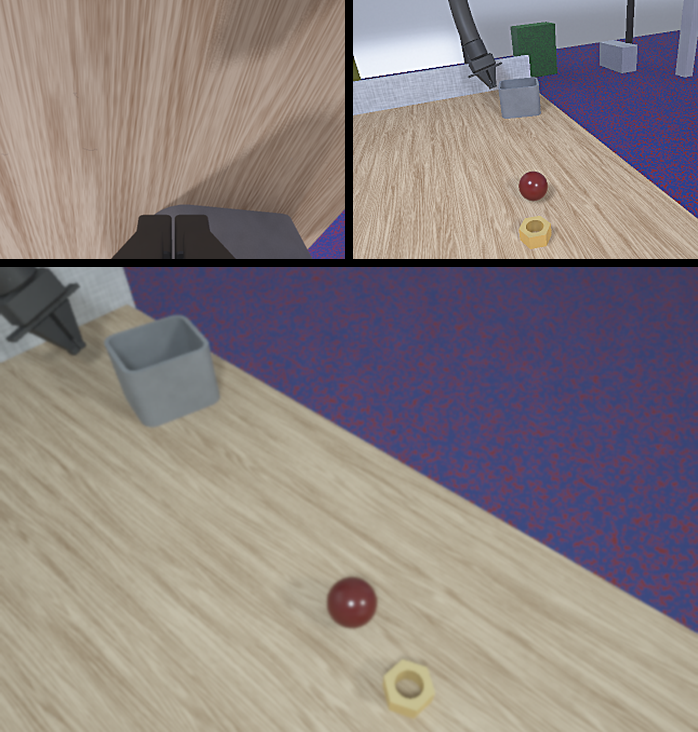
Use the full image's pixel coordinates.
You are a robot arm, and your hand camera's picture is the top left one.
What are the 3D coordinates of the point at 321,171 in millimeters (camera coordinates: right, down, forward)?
(88, 25, 185)

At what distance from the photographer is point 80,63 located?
0.109 metres

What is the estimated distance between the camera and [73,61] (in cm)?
10.8

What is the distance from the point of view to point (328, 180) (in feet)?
0.636

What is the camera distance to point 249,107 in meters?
0.139

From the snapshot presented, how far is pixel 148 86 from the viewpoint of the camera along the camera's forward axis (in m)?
0.121

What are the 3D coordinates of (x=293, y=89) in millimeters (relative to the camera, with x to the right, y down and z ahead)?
(52, -17, 137)

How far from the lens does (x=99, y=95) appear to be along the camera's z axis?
0.119 meters

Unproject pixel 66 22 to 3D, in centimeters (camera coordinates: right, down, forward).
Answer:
(-3.2, -3.3, 9.9)

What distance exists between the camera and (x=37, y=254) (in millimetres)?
185

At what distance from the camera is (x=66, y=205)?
0.159 m

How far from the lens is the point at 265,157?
165mm

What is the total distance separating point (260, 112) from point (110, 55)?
0.071 m
